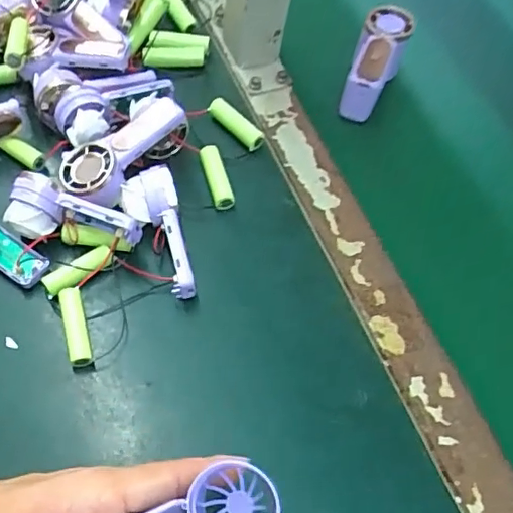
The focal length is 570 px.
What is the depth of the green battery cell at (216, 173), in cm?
41.5
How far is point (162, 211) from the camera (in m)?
0.36
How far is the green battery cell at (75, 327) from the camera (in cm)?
36.2
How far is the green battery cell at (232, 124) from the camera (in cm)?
43.6
